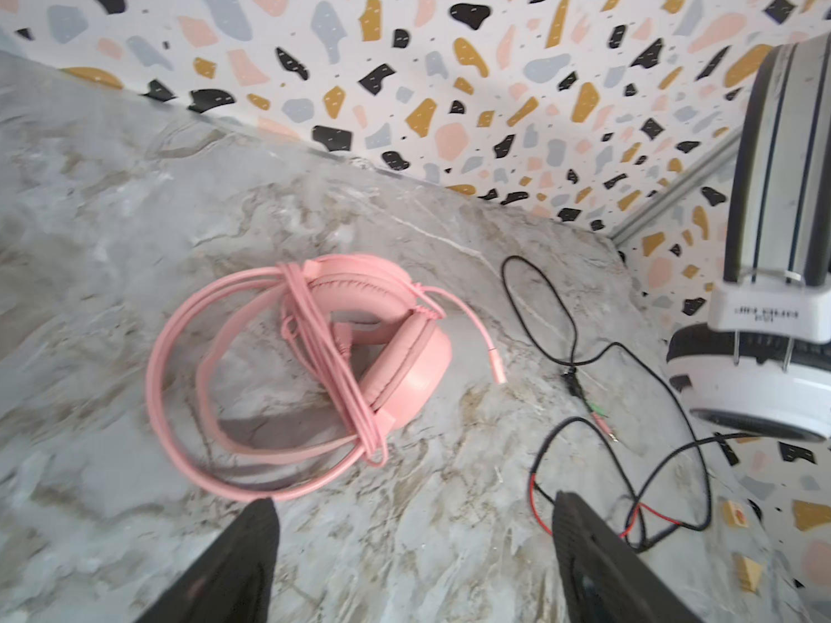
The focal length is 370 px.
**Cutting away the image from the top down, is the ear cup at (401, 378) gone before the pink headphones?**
no

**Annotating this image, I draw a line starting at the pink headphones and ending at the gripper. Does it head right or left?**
right

